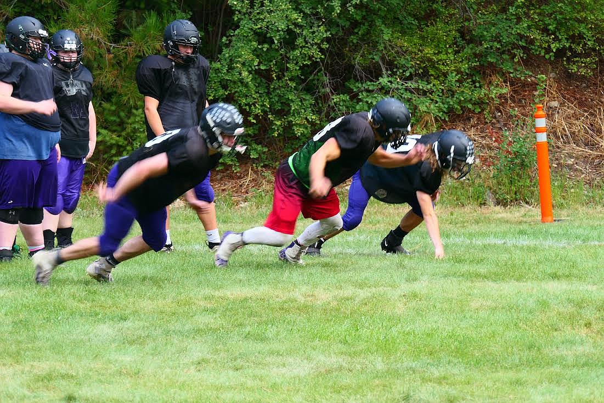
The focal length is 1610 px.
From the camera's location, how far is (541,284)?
40.0 ft

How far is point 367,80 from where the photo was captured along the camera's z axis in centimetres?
3016

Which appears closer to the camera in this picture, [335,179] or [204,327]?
[204,327]

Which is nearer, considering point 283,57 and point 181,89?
point 181,89

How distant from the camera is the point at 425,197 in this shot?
49.2 ft

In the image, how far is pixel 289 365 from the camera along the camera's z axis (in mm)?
8430

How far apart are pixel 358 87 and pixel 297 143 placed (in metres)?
1.56

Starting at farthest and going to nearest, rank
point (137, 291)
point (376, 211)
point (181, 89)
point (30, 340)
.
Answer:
1. point (376, 211)
2. point (181, 89)
3. point (137, 291)
4. point (30, 340)

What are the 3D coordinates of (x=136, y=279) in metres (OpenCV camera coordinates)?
(-1.33, 0.62, 12.90)

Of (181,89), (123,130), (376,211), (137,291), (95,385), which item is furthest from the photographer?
(123,130)

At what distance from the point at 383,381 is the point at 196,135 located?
369 centimetres

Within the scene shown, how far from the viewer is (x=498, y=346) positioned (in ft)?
29.4

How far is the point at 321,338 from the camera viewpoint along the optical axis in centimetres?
934

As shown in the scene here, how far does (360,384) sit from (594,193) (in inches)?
696

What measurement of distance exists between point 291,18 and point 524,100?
540 cm

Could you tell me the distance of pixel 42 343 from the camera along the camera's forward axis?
9117mm

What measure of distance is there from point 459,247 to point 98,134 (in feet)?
42.0

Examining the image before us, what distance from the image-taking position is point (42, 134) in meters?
14.2

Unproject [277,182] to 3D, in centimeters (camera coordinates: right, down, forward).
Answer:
(-21, -16, 1396)

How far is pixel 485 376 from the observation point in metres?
7.95

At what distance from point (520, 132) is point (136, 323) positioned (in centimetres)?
1726

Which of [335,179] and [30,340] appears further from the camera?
[335,179]

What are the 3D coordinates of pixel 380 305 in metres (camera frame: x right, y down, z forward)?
(0.53, 0.70, 10.90)
